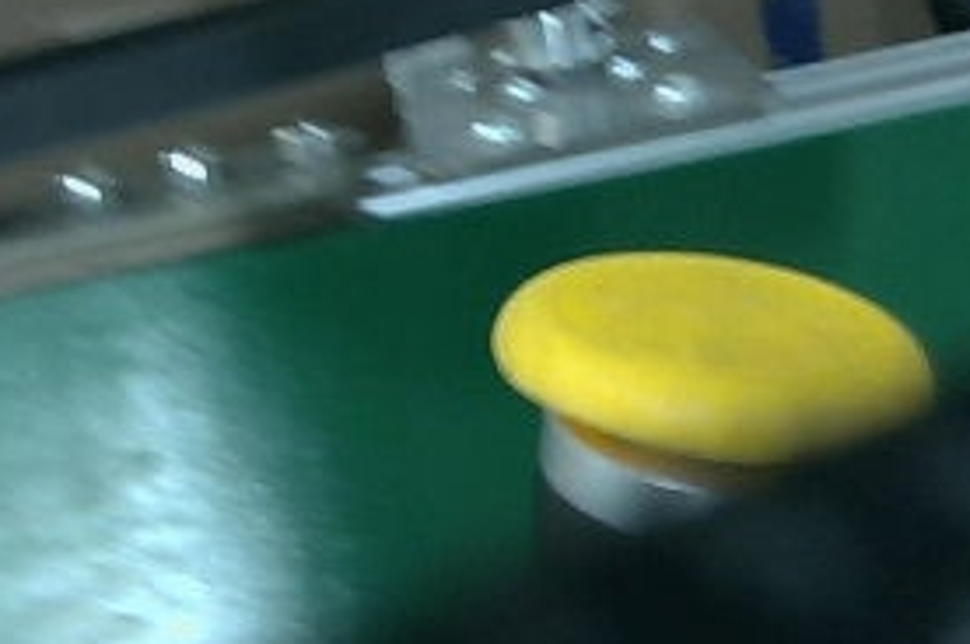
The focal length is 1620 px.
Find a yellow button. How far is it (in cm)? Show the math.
Pixel: (712, 362)
Edges: (544, 420), (848, 293)
Size in the image = √((848 - 544)² + (420 - 293)²) = 329 px
Actual size ≈ 3.6 cm
Depth = focal length × actual size / size in the image = 1620 × 3.6 / 329 = 17.7 cm
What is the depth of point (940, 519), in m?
0.15
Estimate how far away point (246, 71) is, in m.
0.22
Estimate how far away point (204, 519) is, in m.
0.22
